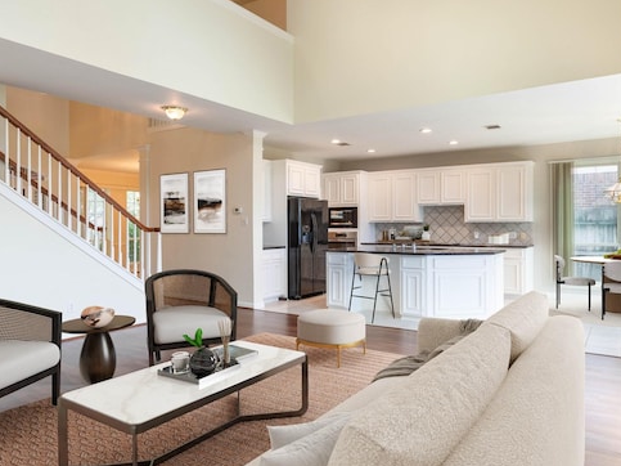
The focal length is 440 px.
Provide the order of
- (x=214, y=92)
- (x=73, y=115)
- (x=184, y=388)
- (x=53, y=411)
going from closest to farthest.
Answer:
1. (x=184, y=388)
2. (x=53, y=411)
3. (x=214, y=92)
4. (x=73, y=115)

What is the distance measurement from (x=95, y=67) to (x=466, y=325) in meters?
3.65

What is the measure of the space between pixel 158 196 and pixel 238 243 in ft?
6.80

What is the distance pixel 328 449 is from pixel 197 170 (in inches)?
261

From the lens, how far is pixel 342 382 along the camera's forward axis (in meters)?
3.36

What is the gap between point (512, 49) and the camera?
4.45 meters

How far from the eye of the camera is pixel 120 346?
14.7 feet

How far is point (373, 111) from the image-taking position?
535 centimetres

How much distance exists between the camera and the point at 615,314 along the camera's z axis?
5.75 m

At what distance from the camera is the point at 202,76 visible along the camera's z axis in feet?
15.7

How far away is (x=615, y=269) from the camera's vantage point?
5.48m

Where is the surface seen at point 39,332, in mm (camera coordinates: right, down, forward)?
(-1798, 662, 3029)

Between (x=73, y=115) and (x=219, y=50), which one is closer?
(x=219, y=50)

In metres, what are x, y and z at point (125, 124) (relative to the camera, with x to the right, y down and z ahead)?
(-3.55, -2.09, 8.70)

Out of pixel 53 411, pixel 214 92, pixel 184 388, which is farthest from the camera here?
pixel 214 92

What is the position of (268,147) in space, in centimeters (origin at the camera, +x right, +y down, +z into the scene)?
(-75, -153, 796)

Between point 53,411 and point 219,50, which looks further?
point 219,50

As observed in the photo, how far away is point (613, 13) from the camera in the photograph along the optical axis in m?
3.93

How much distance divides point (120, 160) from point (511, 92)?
812 cm

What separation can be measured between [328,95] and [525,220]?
416cm

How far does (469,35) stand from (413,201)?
13.6ft

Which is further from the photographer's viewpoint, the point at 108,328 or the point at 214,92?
the point at 214,92

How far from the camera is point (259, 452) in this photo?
7.80 feet
